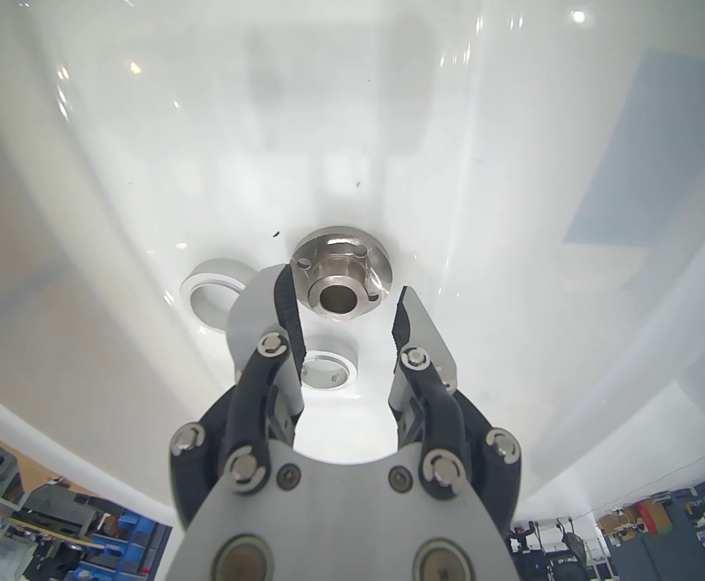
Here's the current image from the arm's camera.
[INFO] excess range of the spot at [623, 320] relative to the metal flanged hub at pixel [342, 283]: 41 mm
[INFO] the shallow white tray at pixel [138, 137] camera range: 111 mm
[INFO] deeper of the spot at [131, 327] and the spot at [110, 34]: The spot at [131, 327]
